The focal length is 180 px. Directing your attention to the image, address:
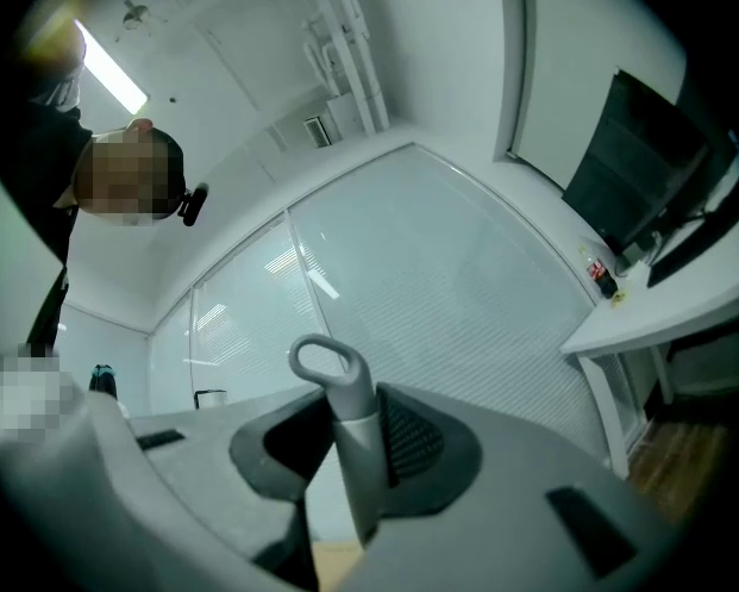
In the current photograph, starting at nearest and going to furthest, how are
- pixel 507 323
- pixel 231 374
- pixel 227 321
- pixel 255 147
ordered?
1. pixel 507 323
2. pixel 231 374
3. pixel 227 321
4. pixel 255 147

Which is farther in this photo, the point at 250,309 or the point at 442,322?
the point at 250,309

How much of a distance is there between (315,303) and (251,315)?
1.441 feet

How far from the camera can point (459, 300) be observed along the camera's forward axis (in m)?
0.696

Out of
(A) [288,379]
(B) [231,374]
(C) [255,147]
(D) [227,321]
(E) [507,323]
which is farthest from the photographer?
(C) [255,147]

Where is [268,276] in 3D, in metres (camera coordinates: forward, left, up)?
(0.999, 0.611, 0.116)

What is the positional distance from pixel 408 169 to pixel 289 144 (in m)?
1.599

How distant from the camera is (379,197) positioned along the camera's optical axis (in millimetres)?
1007

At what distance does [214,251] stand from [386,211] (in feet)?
4.964

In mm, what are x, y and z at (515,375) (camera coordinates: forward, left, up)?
(541, -556, -301)

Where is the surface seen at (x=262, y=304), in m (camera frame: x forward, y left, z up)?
(0.936, 0.611, -0.047)

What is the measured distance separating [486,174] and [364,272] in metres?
0.949

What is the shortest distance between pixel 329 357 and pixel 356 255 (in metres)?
0.508

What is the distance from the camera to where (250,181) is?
158.1 cm

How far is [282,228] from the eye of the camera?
1.131 m

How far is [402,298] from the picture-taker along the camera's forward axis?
76.1 cm

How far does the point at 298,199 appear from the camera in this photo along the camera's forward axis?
1184 millimetres

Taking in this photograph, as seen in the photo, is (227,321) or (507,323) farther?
(227,321)

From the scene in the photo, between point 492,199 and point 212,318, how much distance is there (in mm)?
1918

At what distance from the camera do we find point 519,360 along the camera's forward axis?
0.556 meters

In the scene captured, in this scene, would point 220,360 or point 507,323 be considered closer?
point 507,323

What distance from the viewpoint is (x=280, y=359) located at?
0.792 metres

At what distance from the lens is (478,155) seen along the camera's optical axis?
0.918 metres
